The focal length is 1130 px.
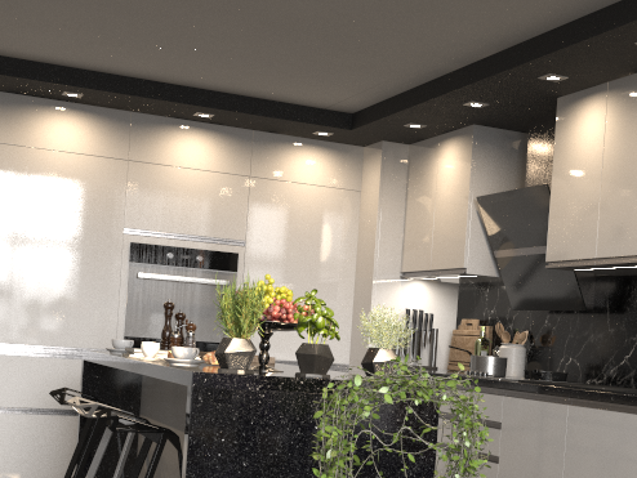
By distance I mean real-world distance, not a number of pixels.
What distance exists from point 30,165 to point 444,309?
2.62 m

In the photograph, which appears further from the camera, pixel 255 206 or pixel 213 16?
pixel 255 206

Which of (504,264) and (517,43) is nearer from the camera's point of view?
(517,43)

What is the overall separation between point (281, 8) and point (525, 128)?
199 cm

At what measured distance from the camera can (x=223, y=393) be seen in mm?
3713

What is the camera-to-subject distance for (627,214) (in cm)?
487

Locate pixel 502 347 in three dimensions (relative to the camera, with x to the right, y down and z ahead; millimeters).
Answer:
(1032, 606, 6266)

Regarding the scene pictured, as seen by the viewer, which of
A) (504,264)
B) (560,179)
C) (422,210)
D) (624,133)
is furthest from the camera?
(422,210)

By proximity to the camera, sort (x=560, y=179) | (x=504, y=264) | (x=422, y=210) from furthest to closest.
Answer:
(x=422, y=210)
(x=504, y=264)
(x=560, y=179)

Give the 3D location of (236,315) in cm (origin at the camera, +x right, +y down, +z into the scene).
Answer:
(-28, 27, 394)

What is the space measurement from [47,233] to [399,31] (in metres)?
2.65

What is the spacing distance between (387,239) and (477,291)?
2.14ft

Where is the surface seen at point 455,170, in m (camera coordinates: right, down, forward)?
(0.79, -0.39, 6.50)

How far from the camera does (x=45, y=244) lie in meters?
6.65

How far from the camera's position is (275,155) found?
7.16m

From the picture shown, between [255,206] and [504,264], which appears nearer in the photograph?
[504,264]

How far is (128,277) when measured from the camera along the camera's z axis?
6.79m

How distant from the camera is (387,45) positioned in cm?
527

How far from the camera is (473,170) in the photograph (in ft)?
20.8

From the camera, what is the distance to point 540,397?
506 centimetres

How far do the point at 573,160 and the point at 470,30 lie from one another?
0.87 m

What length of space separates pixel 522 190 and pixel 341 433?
12.8 feet

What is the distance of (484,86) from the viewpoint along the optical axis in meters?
5.46
